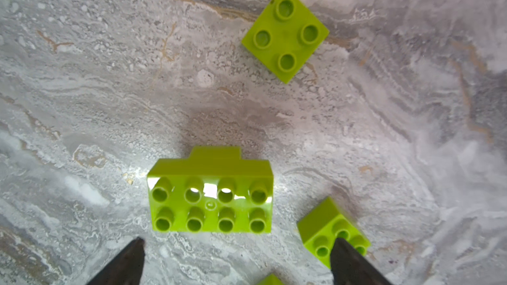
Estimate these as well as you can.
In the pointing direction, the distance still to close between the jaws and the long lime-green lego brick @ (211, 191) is 23 millimeters.
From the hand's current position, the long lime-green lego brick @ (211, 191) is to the left.
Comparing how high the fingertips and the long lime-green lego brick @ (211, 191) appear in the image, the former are lower.
